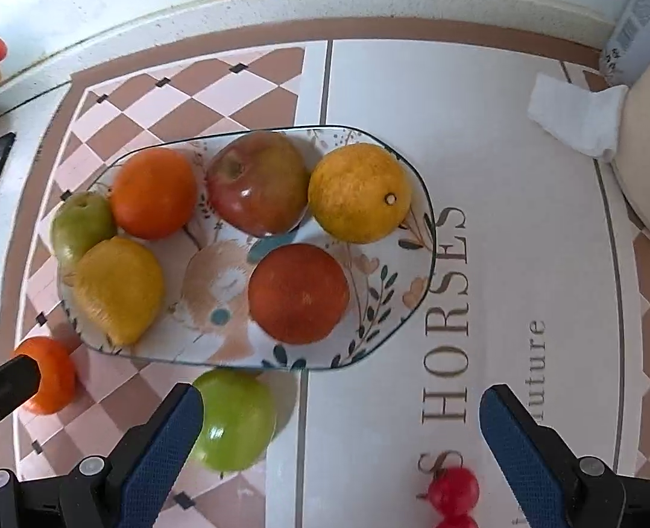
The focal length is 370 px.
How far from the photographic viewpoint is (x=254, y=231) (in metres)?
0.22

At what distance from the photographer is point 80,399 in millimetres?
241

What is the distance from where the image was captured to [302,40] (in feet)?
1.01

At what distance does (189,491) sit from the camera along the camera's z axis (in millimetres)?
213

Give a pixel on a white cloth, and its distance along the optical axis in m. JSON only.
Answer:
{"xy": [574, 116], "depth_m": 0.240}

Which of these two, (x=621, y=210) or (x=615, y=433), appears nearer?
(x=615, y=433)

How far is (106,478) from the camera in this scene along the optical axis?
0.07m

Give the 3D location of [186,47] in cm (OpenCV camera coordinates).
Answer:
(-14.7, -22.9, 32.7)

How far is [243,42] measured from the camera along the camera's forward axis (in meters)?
0.32

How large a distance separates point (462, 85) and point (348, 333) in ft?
0.73

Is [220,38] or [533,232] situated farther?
[220,38]

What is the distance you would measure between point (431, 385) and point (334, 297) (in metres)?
0.09

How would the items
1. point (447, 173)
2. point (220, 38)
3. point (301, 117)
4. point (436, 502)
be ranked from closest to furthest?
point (436, 502), point (447, 173), point (301, 117), point (220, 38)

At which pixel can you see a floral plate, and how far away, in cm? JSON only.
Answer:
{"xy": [391, 286], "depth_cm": 21.9}

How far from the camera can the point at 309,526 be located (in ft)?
0.65

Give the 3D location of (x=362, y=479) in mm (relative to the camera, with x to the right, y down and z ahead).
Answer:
(23, 133, 203)

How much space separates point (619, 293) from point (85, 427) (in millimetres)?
426

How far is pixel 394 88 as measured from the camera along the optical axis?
10.93 inches

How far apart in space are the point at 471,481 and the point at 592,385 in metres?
0.11
